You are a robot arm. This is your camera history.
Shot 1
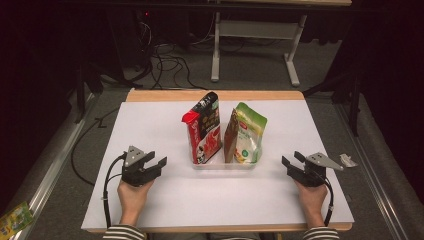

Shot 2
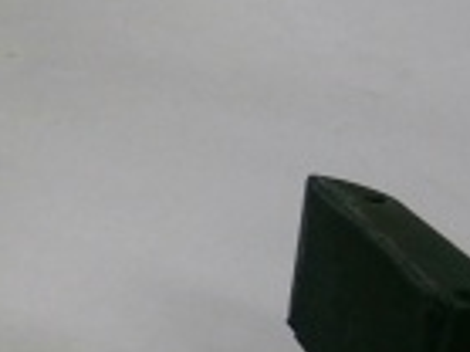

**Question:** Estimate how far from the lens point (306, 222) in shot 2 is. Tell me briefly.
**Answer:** 4.3 inches or so.

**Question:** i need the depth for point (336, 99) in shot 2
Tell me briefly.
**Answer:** 8.6 inches from the camera.

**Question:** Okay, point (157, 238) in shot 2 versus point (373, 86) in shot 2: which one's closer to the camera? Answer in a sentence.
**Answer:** Point (157, 238) in shot 2 is closer.

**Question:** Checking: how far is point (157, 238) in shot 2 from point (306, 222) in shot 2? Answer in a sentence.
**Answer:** That's roughly 2.7 inches.

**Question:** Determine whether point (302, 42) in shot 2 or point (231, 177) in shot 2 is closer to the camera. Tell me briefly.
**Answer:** Point (231, 177) in shot 2, it seems.

